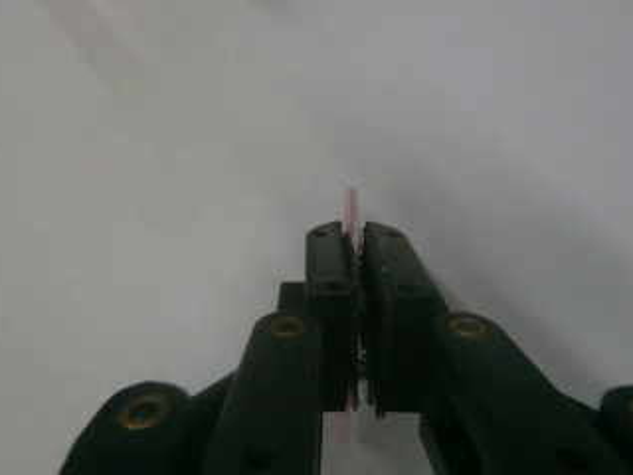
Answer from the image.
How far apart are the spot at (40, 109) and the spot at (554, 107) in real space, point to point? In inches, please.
7.4 in

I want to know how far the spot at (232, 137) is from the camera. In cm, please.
15.0 cm

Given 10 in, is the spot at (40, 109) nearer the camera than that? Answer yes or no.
yes

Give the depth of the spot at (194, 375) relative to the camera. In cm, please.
11.8 cm

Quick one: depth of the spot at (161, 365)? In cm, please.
11.9 cm

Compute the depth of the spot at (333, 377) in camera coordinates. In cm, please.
7.8 cm

